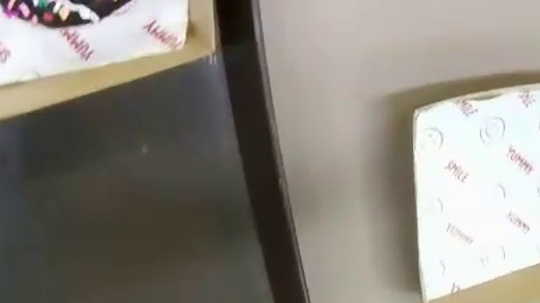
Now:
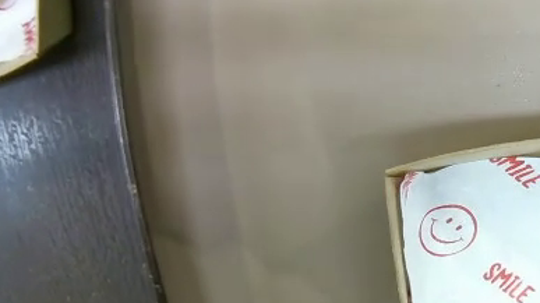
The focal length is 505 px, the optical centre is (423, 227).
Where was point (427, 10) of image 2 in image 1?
[416, 20]
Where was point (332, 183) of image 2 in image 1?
[366, 121]
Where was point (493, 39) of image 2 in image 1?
[450, 34]
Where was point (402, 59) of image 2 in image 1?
[404, 48]
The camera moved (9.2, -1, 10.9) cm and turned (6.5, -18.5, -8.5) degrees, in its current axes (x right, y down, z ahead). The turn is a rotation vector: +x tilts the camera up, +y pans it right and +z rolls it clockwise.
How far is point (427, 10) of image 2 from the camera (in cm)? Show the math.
Same point in image 1: (416, 20)
Lens distortion: too large to triangulate
Depth by eye ≈ 14.1 cm
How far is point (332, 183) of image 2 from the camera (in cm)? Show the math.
Same point in image 1: (366, 121)
Lens distortion: small
Corrected for the turn = (366, 121) rotated by (-6.5, 18.5, 8.5) degrees = (542, 183)
Disparity in x = 542 − 332 = 210 px
Pixels from centre = 542 − 423 = 119 px
Depth = (focal length × move right − pixels from centre × move ahead) / disparity = (505 × 9.2 − 119 × 10.9) / 210 = (4646 − 1297.1) / 210 = 3348.9 / 210 = 15.9 cm
